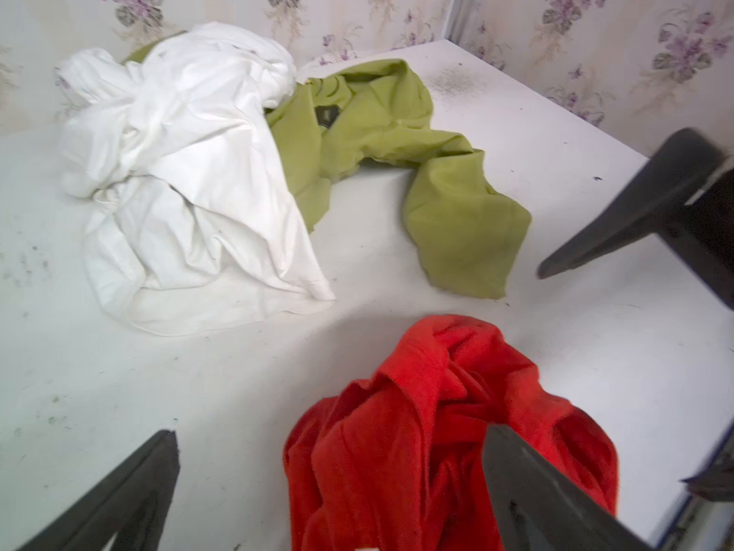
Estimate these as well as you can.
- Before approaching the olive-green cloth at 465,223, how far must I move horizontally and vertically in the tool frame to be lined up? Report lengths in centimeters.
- Move 14.1cm right and 2.2cm down.
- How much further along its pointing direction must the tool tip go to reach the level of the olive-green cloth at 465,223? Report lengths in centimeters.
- 24.6cm along the approach axis.
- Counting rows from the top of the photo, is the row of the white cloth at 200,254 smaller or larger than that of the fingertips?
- The row number is smaller for the white cloth at 200,254.
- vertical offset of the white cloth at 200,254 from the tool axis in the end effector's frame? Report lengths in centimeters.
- Go 3.5cm down.
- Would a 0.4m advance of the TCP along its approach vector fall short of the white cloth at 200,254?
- no
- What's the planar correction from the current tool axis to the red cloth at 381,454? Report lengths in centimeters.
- It's 2.5cm right and 5.7cm down.
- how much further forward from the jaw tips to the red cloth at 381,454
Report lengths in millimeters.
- 37mm ahead.
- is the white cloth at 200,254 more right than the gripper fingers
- no
